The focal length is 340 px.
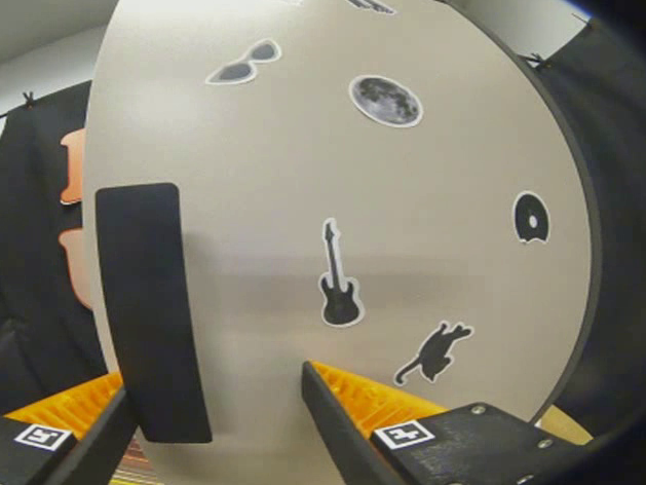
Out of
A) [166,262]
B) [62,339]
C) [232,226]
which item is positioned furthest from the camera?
[62,339]

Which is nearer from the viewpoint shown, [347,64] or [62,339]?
[347,64]

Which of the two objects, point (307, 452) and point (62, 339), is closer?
point (307, 452)

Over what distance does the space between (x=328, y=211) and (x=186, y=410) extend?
113mm

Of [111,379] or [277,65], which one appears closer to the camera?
[111,379]

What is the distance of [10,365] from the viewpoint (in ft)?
1.641

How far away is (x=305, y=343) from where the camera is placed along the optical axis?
14.5 cm

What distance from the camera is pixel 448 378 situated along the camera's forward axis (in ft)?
0.523

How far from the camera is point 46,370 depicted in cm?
53.2

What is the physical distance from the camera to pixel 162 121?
0.437 feet

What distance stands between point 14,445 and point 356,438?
0.094 metres

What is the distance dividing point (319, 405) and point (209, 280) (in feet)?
0.254

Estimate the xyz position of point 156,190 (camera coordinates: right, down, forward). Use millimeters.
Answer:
(-55, -20, 98)

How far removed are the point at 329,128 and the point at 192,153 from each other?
6.6 cm

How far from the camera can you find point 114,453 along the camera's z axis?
6.9 cm

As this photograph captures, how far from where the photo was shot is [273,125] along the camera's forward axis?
0.145m

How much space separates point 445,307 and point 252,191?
0.116m

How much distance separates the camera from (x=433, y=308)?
158mm

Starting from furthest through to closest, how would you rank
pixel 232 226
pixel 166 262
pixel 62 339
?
pixel 62 339, pixel 232 226, pixel 166 262

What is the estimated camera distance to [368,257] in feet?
0.495

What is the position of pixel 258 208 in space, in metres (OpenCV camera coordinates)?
(-0.028, -0.017, 0.142)

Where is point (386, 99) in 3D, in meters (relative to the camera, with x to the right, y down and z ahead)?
(0.039, -0.084, 0.159)

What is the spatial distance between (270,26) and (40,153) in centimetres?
78.4
